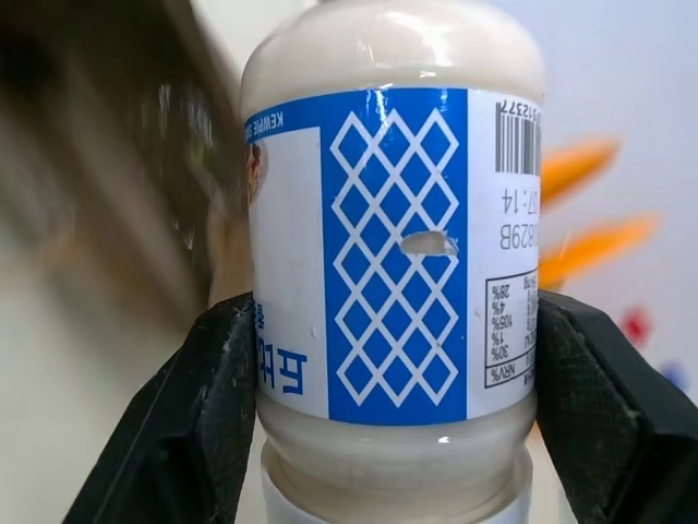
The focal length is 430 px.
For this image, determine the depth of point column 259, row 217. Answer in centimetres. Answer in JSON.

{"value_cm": 7.6}

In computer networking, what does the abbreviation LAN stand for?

Local area network

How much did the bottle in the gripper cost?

The photo can't tell me its price.

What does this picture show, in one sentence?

Two black gripper fingers hold an upside-down, cream-white bottle with a blue and white label, against a blurry background.

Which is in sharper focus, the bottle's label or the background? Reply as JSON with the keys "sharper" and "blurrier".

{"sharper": "label", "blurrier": "background"}

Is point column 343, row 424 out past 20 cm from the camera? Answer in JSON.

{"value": false}

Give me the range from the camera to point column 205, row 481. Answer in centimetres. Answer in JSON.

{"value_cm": 6.1}

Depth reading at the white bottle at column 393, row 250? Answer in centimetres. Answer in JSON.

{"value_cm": 6.5}

